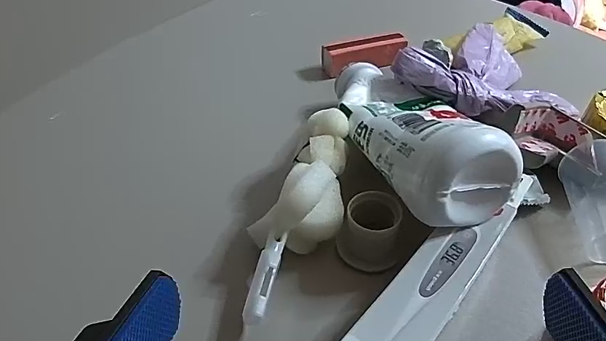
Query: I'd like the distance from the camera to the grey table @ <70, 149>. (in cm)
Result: Around 25.2 centimetres.
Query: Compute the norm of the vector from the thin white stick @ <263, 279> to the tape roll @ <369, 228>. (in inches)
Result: I'd say 2.2 inches.
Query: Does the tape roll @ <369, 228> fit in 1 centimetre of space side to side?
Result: no
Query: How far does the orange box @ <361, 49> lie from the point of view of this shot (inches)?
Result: Depth: 13.0 inches.
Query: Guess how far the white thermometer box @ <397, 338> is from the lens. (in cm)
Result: 16.3 centimetres, roughly.
